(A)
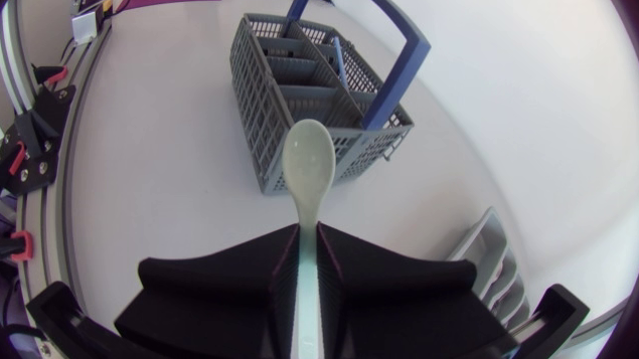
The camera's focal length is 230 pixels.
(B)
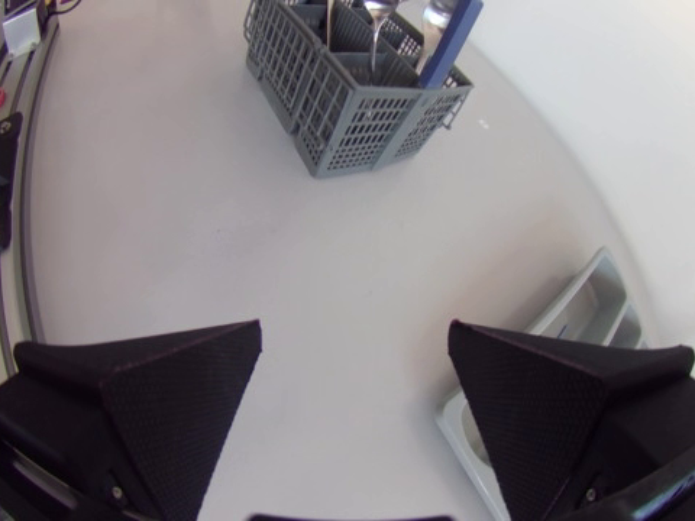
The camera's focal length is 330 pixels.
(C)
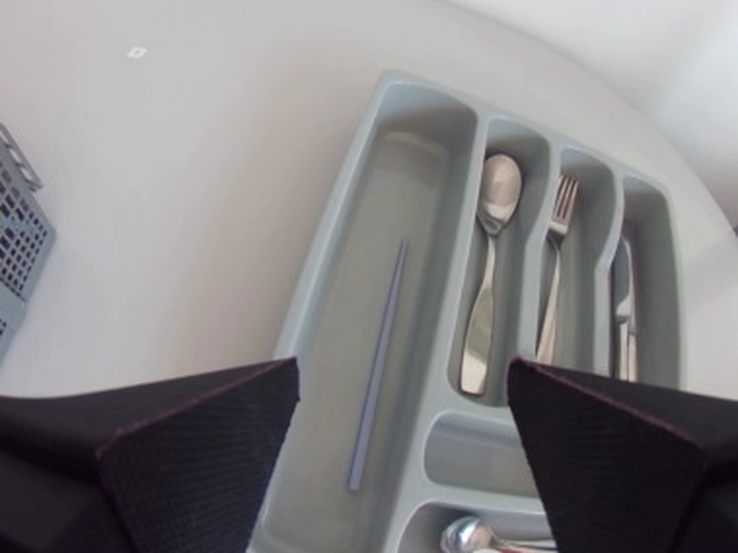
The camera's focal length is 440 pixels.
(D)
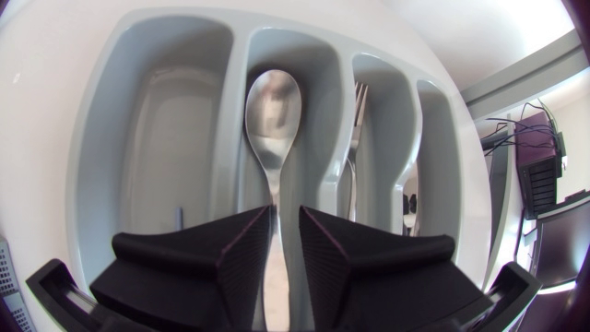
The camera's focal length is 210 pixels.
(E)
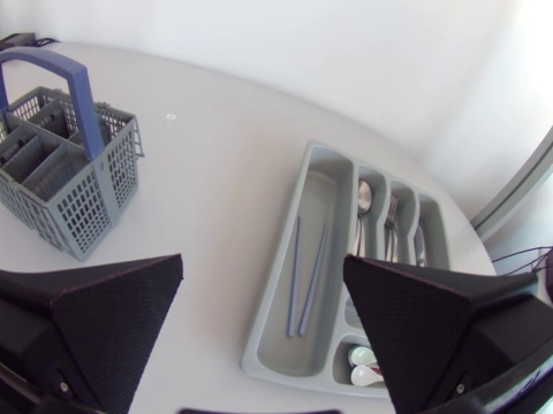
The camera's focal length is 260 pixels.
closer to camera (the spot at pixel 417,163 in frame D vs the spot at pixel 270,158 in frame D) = the spot at pixel 270,158 in frame D
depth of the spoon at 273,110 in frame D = 138 mm
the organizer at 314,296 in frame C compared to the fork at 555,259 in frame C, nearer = the organizer
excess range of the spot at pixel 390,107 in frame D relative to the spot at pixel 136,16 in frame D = 66 mm
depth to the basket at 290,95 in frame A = 201 mm
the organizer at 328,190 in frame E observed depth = 444 mm
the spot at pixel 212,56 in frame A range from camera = 341 mm
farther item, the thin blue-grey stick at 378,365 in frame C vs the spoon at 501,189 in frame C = the spoon
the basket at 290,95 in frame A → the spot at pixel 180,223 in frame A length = 168 mm
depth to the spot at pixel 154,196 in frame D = 121 mm
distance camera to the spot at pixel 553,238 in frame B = 411 mm
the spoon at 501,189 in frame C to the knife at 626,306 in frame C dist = 145 mm
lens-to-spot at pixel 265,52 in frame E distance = 590 mm
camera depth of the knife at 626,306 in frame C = 324 mm
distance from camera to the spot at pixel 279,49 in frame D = 122 mm
